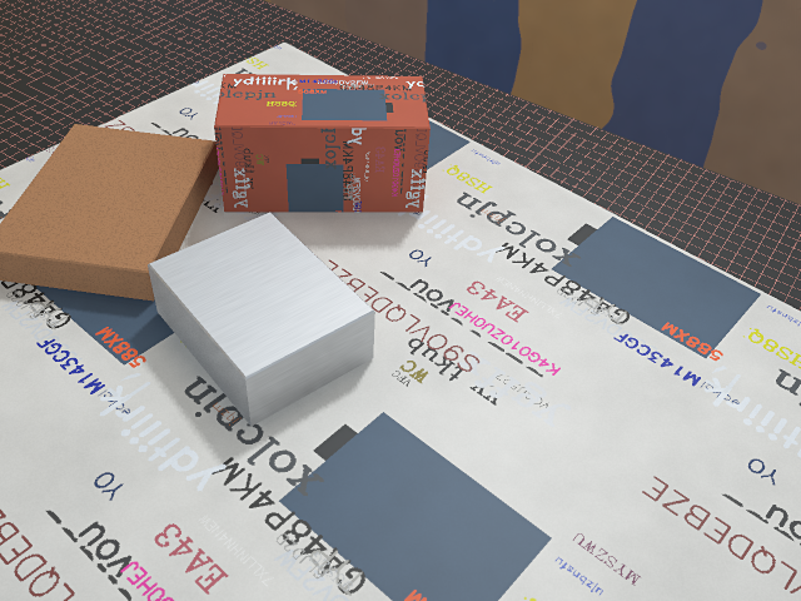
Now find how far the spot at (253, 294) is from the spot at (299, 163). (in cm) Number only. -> 10.1
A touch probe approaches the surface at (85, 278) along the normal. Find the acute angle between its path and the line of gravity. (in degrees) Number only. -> 90
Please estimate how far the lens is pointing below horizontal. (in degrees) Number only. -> 45
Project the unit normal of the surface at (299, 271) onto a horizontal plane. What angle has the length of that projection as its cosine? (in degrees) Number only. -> 90
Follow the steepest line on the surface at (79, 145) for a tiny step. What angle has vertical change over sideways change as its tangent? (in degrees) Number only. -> 0
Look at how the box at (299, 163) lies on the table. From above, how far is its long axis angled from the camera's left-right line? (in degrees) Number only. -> 3
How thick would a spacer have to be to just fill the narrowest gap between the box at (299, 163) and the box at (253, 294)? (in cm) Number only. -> 3.9
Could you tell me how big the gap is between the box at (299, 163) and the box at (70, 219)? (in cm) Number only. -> 0.6
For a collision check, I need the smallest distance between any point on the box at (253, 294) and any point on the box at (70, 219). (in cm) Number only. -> 0.8
